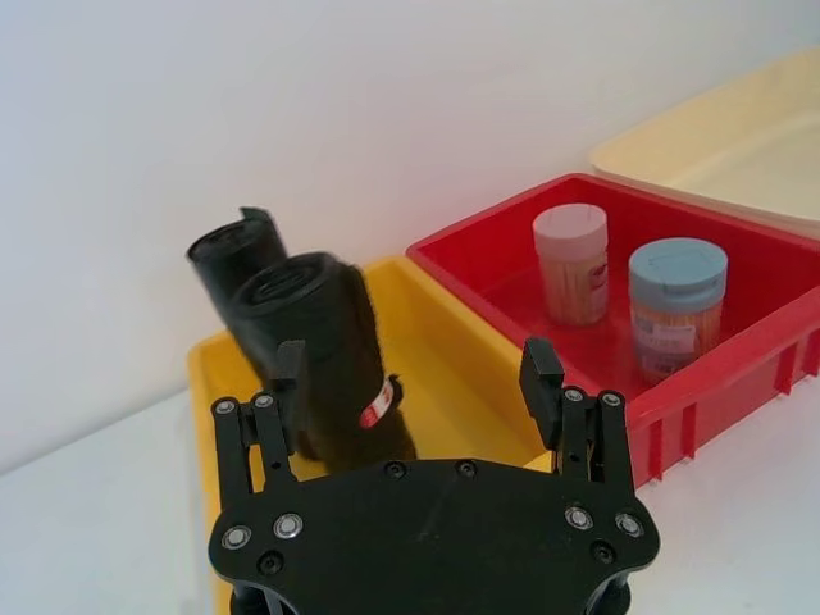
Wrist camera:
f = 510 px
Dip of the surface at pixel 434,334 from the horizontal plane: 88°
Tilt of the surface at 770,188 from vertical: 89°
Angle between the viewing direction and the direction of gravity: 58°
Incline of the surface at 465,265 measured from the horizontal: 89°
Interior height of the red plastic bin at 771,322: 68 millimeters
